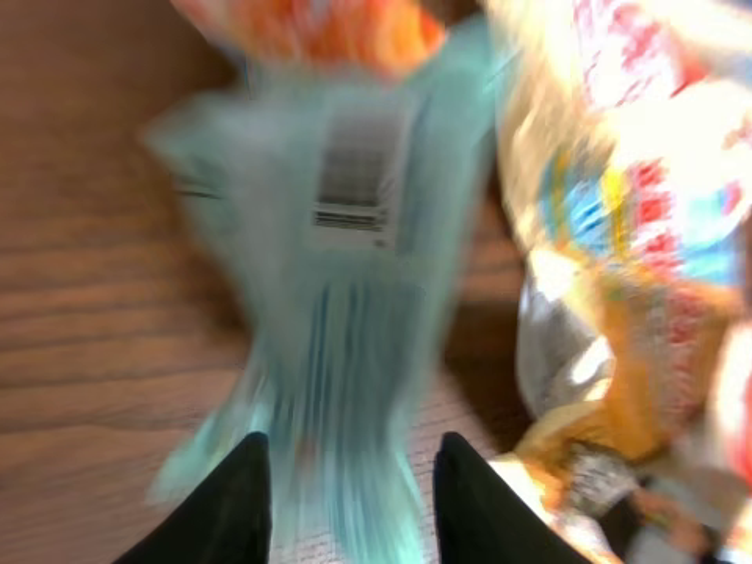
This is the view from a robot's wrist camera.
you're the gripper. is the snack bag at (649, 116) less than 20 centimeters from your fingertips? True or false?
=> True
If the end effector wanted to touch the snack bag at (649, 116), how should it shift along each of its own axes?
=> 6.7 centimeters to the right / 5.6 centimeters up / 4.6 centimeters forward
